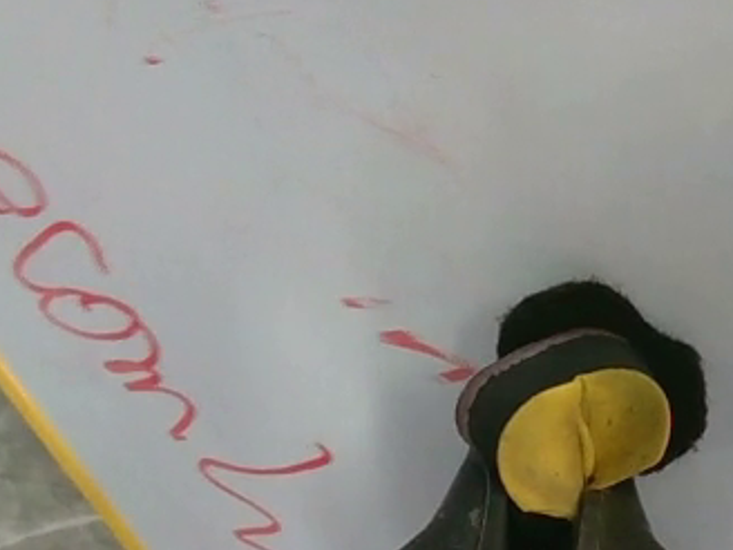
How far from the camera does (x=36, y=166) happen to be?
19.2cm

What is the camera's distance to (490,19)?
5.11 inches

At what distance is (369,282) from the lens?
0.163 meters

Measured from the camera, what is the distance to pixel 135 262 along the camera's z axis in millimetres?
191

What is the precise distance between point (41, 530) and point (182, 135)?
0.122m

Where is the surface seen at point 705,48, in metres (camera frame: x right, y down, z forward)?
(0.041, -0.028, 0.115)

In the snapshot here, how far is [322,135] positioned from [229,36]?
0.064 ft

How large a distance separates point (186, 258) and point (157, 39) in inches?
1.53

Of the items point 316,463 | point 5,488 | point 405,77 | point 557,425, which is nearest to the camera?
point 557,425

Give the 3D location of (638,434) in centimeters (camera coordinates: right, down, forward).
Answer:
(3.5, 2.1, 12.2)

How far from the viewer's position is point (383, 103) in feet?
0.477

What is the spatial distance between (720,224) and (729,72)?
20 millimetres

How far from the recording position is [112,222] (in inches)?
7.43

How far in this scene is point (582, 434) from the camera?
0.397 feet

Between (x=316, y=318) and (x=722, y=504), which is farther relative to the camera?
(x=316, y=318)

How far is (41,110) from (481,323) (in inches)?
3.36

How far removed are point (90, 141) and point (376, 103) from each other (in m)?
0.059

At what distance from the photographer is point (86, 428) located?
0.746ft

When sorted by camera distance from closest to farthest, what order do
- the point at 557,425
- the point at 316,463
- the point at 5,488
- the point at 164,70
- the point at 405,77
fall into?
the point at 557,425
the point at 405,77
the point at 164,70
the point at 316,463
the point at 5,488

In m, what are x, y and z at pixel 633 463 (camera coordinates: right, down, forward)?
(0.035, 0.025, 0.123)

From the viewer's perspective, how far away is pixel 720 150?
118mm

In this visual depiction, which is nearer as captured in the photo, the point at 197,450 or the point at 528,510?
the point at 528,510

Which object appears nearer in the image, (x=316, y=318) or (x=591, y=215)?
(x=591, y=215)
